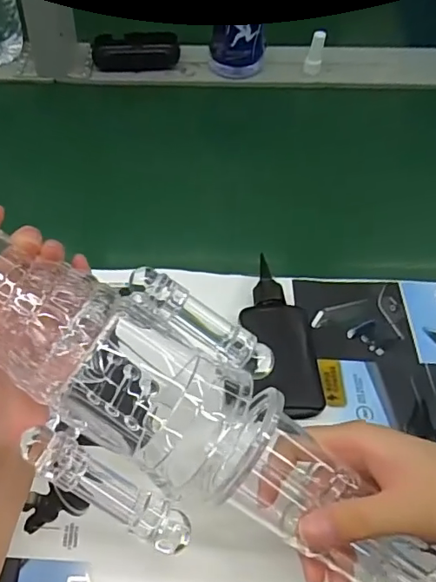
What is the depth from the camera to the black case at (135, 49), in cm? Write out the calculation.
Edges: (91, 54), (180, 49)
True span parallel to the image plane ≈ 11.4 cm
Apparent span = sqrt((180 - 91)^2 + (54 - 49)^2) = 89 px
Focal length ≈ 510 px
Distance = focal length * true span / apparent span = 510 * 11.4 / 89 = 65.3 cm
